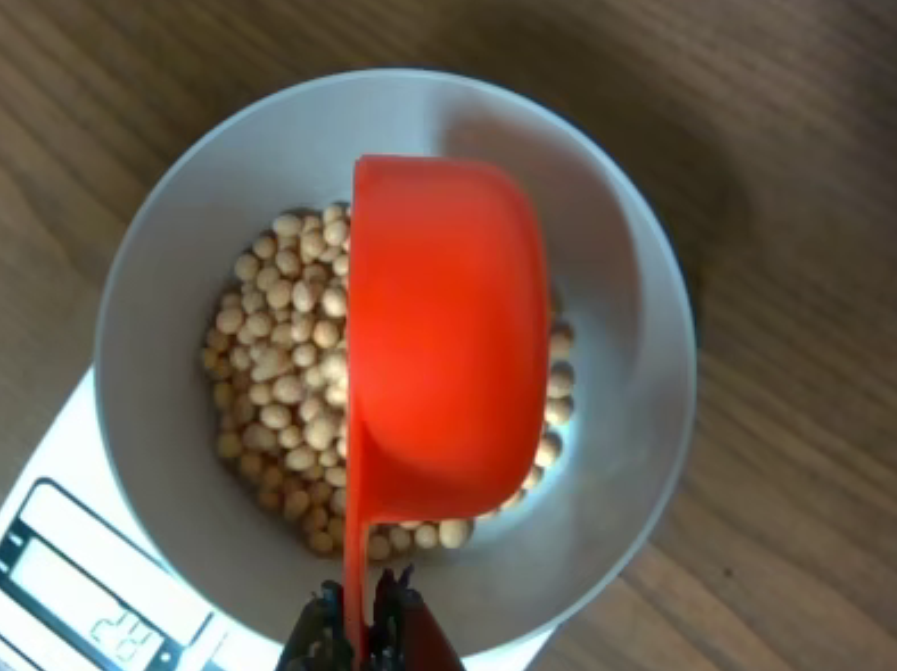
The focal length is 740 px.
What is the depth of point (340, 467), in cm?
18.5
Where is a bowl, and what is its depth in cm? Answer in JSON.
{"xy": [504, 585], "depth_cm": 16.1}
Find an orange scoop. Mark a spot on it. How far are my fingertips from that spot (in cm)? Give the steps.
Where the fingertips would meet: at (342, 660), depth ~ 9.5 cm
Orange scoop: at (449, 271), depth ~ 10.0 cm
Forward = object depth - fingertip depth = 10.0 - 9.5 = 0.5 cm
Right of the fingertips ~ 1.4 cm
Down from the fingertips ~ -5.1 cm
Straight-line distance = sqrt(forward**2 + right**2 + down**2) = sqrt(0.5**2 + 1.4**2 + (-5.1)**2) = 5.3 cm
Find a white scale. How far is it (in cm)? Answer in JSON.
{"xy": [73, 606], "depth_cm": 22.6}
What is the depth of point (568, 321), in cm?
18.2
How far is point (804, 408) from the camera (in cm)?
21.4
